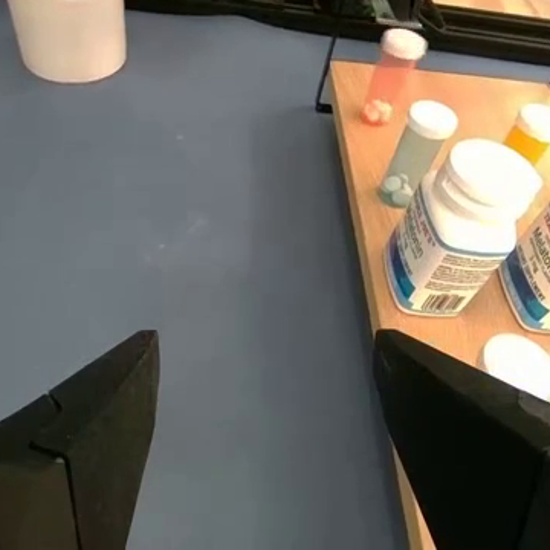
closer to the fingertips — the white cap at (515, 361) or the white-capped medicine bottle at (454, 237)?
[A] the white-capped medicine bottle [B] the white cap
[B] the white cap
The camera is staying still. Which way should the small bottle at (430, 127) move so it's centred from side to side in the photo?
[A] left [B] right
[A] left
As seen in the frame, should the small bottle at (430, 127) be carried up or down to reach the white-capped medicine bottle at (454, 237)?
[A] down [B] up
[A] down
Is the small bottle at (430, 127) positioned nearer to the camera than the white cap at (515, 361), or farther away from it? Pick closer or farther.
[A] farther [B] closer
[A] farther
